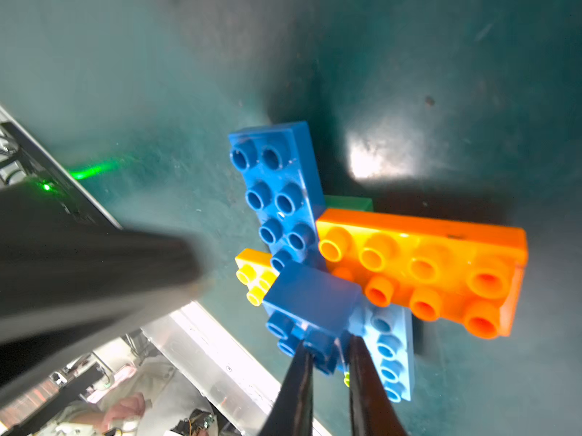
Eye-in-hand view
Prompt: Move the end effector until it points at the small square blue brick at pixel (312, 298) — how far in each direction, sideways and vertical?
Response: 0.4 centimetres left / 2.5 centimetres up

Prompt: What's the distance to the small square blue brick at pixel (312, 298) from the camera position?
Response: 8.6 centimetres

